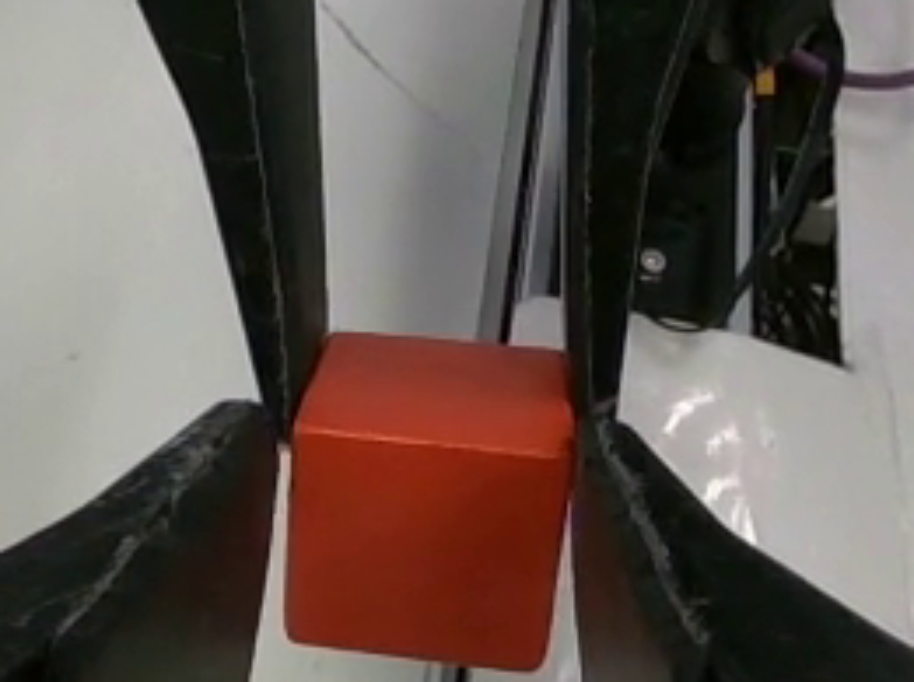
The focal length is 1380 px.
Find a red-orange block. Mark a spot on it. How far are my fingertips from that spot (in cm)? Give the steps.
Where the fingertips would meet: pixel (413, 443), depth ≈ 14.9 cm
Red-orange block: pixel (435, 442), depth ≈ 14.7 cm
Forward = object depth − fingertip depth = 14.7 − 14.9 = -0.2 cm
Right of the fingertips ≈ 0.3 cm
Down from the fingertips ≈ 0.0 cm
Distance = √(forward² + right² + down²) = √((-0.2)² + 0.3² + 0.0²) = 0.4 cm
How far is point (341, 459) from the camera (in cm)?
14.8
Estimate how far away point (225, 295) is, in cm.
49.3
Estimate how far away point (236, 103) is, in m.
0.144
